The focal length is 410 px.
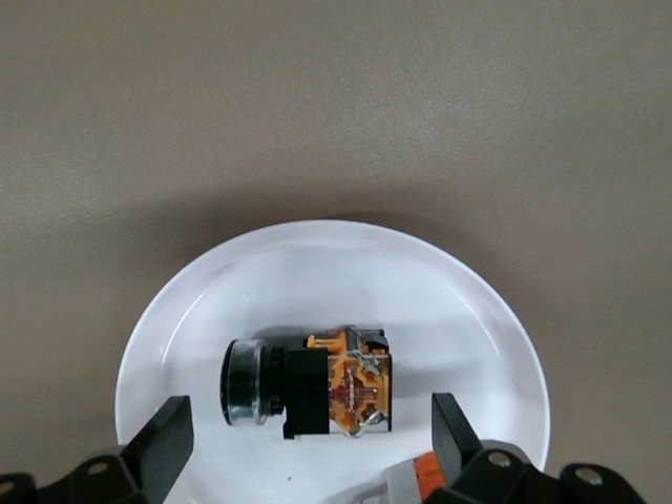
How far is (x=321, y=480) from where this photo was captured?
0.20 m

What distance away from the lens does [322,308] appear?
178 mm

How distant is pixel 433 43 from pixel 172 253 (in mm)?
140

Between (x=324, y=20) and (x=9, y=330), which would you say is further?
(x=9, y=330)

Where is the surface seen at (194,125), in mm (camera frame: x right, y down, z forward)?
(-60, -54, 169)

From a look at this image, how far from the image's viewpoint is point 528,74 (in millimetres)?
160

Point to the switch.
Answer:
(309, 389)

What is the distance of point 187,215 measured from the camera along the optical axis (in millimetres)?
177

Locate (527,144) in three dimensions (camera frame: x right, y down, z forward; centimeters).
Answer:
(7.7, -4.5, 16.5)

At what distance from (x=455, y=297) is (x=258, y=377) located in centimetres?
8.7

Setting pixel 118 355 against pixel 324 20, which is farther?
pixel 118 355

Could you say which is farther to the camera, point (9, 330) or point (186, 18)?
point (9, 330)

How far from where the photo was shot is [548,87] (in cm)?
16.1

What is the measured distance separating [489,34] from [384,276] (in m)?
0.10

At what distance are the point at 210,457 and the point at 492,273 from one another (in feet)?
0.52

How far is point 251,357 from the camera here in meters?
0.16

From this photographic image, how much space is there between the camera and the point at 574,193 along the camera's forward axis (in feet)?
0.55

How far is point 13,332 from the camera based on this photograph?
19.0 cm
